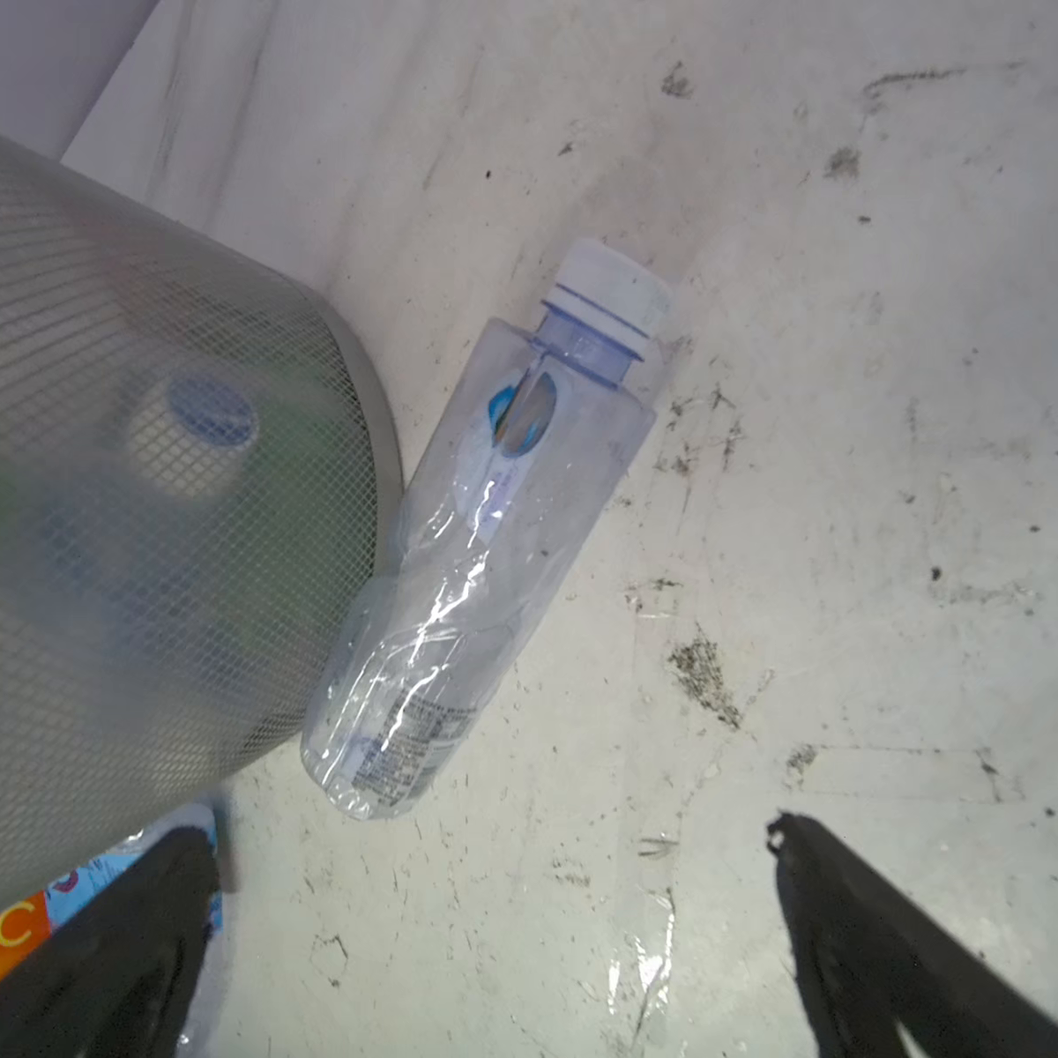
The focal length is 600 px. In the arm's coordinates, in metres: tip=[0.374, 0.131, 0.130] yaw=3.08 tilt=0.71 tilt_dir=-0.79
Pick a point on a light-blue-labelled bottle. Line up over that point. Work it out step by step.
Light-blue-labelled bottle: pixel (540, 431)
Going straight down, the gripper lands at: (671, 672)
Offset right in the picture ≈ -0.023 m
Offset up in the picture ≈ 0.070 m
Picture right, in the arm's axes = (cos(yaw), sin(yaw)) = (cos(3.08), sin(3.08)) = (-0.998, 0.062)
Picture up, in the arm's axes = (-sin(yaw), cos(yaw)) = (-0.062, -0.998)
Move = offset right * picture right + offset up * picture up = -0.023 * (-0.998, 0.062) + 0.070 * (-0.062, -0.998) = (0.019, -0.071) m
Goal = tip + move = (0.374, 0.131) + (0.019, -0.071) = (0.393, 0.060) m
Length of the move = sqrt(0.019^2 + (-0.071)^2) = 0.073 m
Lined up to begin with (within 0.02 m)? 0.073 >= 0.02, so no
